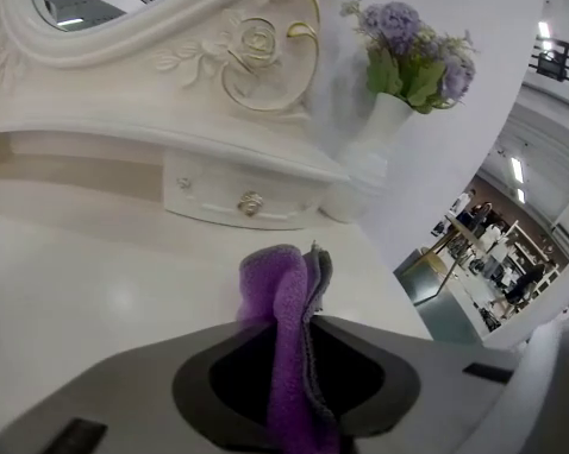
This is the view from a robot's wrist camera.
Input: Which of these is closer to the viewer: pixel (x=183, y=155) or the cloth near (x=281, y=325)?
Output: cloth near (x=281, y=325)
Input: Would pixel (x=145, y=117) be farther from the viewpoint than pixel (x=250, y=297)? (Y/N)
Output: Y.
Input: How far does the camera sit from pixel (x=324, y=283)? Use millimeters. Just the number.
Output: 107
Input: What is the distance between the camera and pixel (x=306, y=245)? Use millimeters. Just the number.
Output: 216
Input: Please report the distance between the lens and pixel (x=369, y=241). Use millimeters. Just the number.
Output: 280
